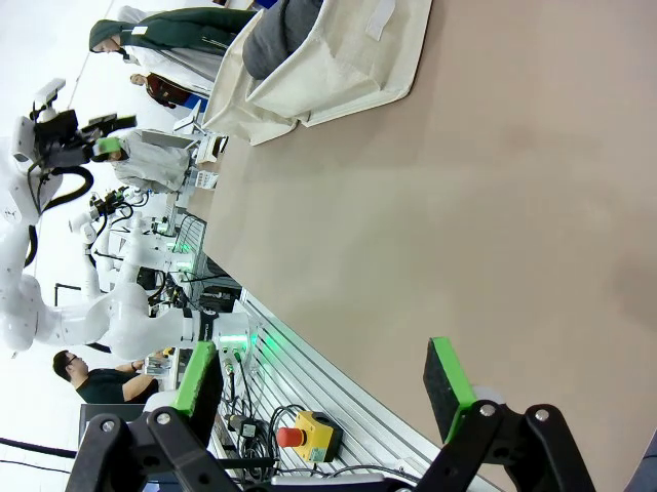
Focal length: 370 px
Q: Distance, pixel [217, 201] to pixel [314, 156] (m)? Digits only.
A: 0.596
Q: Determine whether pixel [354, 469] is positioned at a distance of less than 0.7 m from the camera.
A: yes
Q: Out of pixel [515, 209] and pixel [603, 252], which one is the farther away?
A: pixel [515, 209]
Q: What's the range from the camera to pixel [89, 323] (m)? Digits only.
A: 0.760
Q: Give me the range from the camera to pixel [314, 156]. [m] Digits only.
A: 0.569
Q: Measure how much further back pixel [217, 201] is relative to pixel [582, 230]. [m] Digits only.
A: 0.867
Q: Could you tell me how far apart pixel [354, 469] and pixel [582, 230] really are (m)? Digits only.
A: 0.526
